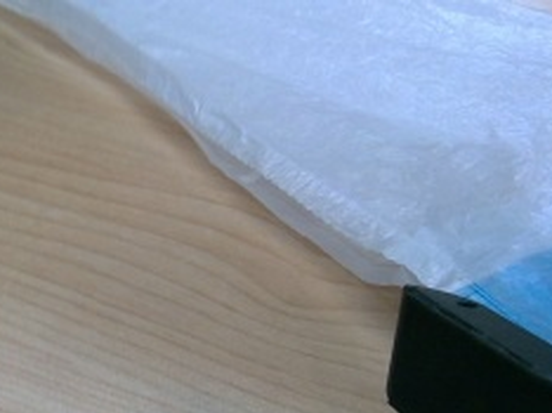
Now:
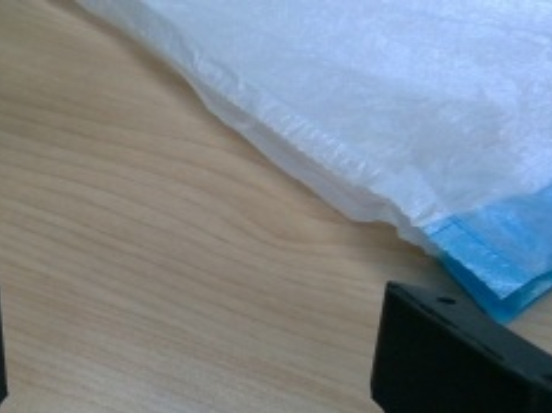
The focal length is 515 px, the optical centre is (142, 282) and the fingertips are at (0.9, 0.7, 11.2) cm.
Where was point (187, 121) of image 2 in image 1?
[189, 175]
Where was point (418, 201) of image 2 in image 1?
[436, 268]
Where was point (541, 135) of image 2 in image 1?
out of view
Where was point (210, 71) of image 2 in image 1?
[211, 123]
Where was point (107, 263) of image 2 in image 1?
[110, 337]
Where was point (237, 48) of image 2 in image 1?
[238, 96]
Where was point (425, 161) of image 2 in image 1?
[441, 220]
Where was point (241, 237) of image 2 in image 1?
[250, 305]
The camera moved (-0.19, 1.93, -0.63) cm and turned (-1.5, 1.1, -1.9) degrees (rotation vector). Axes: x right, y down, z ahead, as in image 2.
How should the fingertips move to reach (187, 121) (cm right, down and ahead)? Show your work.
Same point in image 1: (189, 175)
Lens distortion: small
With the camera's turn undone = (189, 175) rotated by (1.5, -1.1, 1.9) degrees = (183, 163)
Shift in y = 163 − 121 = 42 px
Pixels from centre = 163 − 282 = -119 px
Depth = (focal length × move down − pixels from centre × move ahead) ÷ shift = (515 × 1.93 − (-119) × (-0.63)) ÷ 42 = (993.95 − 74.97) ÷ 42 = 918.98 ÷ 42 = 21.9 cm
Right of the camera = (x − centre x) × depth ÷ focal length = (187 − 142) × 21.9 ÷ 515 = 1.9 cm
Down from the camera = (y − centre y) × depth ÷ focal length = (121 − 282) × 21.9 ÷ 515 = -6.8 cm
From the fingertips = (right, down, depth) − fingertips = (1.9, -6.8, 21.9) − (0.9, 0.7, 11.2) = (1.0, -7.5, 10.7) cm
Would closing now pinch that exact spot? no
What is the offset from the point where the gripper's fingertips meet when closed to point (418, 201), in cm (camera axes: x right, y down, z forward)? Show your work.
Same point in image 1: (436, 268)
Lens distortion: small
With the camera's turn undone = (436, 268) rotated by (1.5, -1.1, 1.9) degrees = (424, 264)
Shift in y = 264 − 201 = 63 px
Pixels from centre = 264 − 282 = -18 px
Depth = (focal length × move down − pixels from centre × move ahead) ÷ shift = (515 × 1.93 − (-18) × (-0.63)) ÷ 63 = (993.95 − 11.34) ÷ 63 = 982.61 ÷ 63 = 15.6 cm
Right of the camera = (x − centre x) × depth ÷ focal length = (418 − 142) × 15.6 ÷ 515 = 8.4 cm
Down from the camera = (y − centre y) × depth ÷ focal length = (201 − 282) × 15.6 ÷ 515 = -2.5 cm
From the fingertips = (right, down, depth) − fingertips = (8.4, -2.5, 15.6) − (0.9, 0.7, 11.2) = (7.5, -3.2, 4.4) cm
Would closing now pinch that exact spot? no
